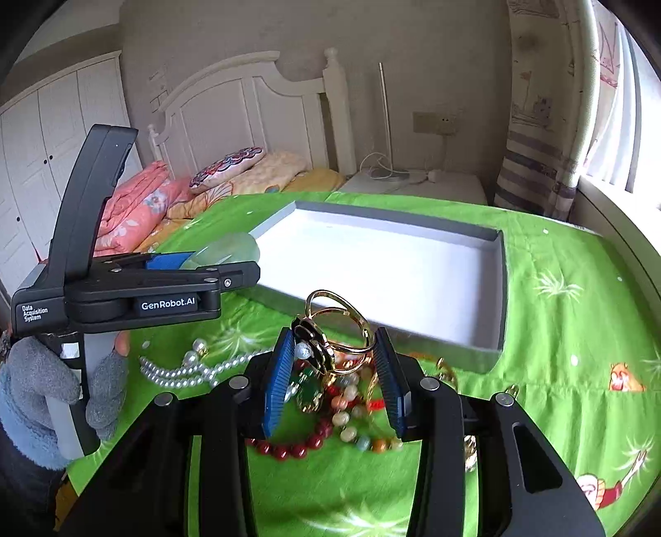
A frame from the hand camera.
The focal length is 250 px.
the surface at (155,147) distance to camera: 140.7 cm.
the surface at (449,78) observed depth: 67.2 cm.
camera-to-surface at (543,337) distance: 16.0 cm.
the surface at (463,154) depth value: 84.7 cm.
depth at the surface at (478,383): 15.0 cm.
the surface at (189,230) compared to the surface at (331,377), nearer: The surface at (331,377).
point-to-point distance the surface at (331,377)–the surface at (543,337): 18.5 cm.
